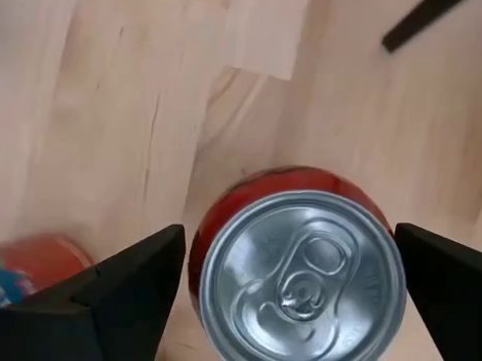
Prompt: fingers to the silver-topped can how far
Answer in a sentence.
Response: It's 2cm.

